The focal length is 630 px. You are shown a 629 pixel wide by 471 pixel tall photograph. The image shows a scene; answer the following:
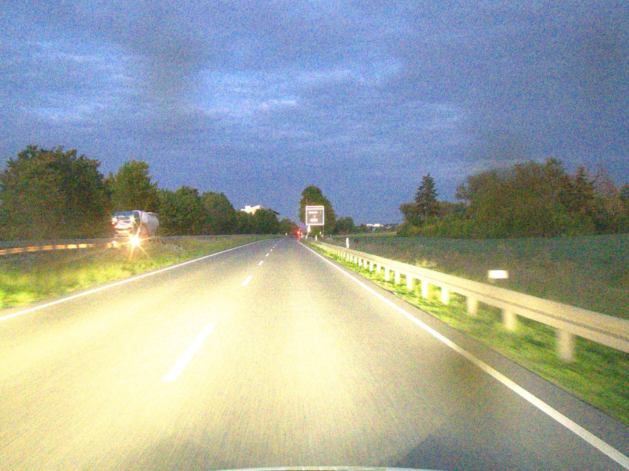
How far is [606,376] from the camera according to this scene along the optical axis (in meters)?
7.04

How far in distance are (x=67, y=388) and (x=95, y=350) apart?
2.10 metres

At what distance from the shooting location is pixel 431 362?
25.3 feet

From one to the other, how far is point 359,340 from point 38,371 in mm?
4352

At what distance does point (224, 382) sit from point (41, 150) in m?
55.8

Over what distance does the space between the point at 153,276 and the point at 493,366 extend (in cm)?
1608

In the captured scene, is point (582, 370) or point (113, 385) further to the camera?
point (582, 370)

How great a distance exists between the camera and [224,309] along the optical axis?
1277 cm

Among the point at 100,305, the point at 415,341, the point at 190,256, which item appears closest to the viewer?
the point at 415,341

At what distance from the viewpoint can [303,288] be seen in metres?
17.9

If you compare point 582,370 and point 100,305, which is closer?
point 582,370

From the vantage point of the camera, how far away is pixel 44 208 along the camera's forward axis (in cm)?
5303

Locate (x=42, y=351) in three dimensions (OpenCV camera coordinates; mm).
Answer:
(-3453, 1405, 8001)

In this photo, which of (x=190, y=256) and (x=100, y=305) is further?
(x=190, y=256)

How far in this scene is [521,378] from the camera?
685cm

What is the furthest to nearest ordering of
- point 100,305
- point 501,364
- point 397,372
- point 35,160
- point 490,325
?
point 35,160 → point 100,305 → point 490,325 → point 501,364 → point 397,372

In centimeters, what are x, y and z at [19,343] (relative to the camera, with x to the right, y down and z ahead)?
(-406, 142, 867)

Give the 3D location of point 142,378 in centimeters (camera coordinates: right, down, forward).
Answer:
(-181, 145, 668)

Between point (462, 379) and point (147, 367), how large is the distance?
3.54 metres

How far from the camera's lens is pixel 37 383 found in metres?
6.35

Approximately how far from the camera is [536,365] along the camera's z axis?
7.66 metres

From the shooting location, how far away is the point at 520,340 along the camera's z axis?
9429 millimetres

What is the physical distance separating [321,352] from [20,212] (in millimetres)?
47896
